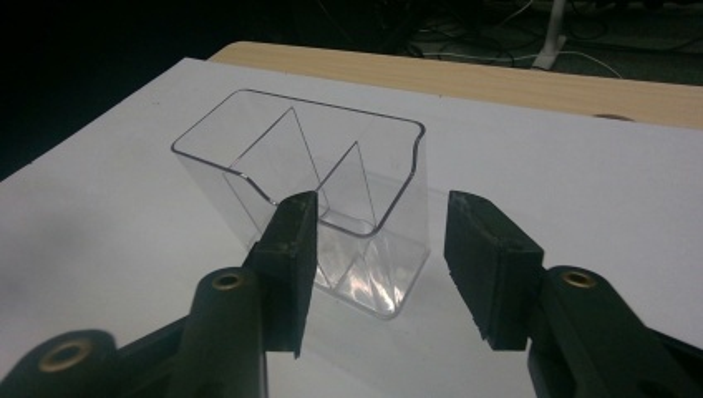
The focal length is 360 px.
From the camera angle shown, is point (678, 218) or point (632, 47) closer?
point (678, 218)

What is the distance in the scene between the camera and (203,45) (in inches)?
48.47

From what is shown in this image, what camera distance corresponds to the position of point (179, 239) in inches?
11.39

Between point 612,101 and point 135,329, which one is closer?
point 135,329

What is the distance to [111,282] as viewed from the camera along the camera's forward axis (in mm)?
272

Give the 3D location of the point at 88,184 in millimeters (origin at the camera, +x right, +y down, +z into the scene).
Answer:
(-267, -14, 364)

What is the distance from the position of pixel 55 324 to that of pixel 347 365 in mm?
217

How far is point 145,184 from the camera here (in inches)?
13.64

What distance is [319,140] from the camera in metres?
0.214

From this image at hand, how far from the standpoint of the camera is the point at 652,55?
4.360 feet

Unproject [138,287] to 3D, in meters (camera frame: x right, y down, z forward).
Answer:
(-0.157, 0.066, 0.264)

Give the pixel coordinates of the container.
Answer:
[324,194]

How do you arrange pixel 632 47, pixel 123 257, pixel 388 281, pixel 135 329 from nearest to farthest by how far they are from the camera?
pixel 388 281, pixel 135 329, pixel 123 257, pixel 632 47

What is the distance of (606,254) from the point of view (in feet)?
0.699

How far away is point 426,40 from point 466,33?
18.3 centimetres

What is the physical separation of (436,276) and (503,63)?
1.489 meters

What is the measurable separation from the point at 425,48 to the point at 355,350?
1.684m

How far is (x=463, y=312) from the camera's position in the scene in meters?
0.207
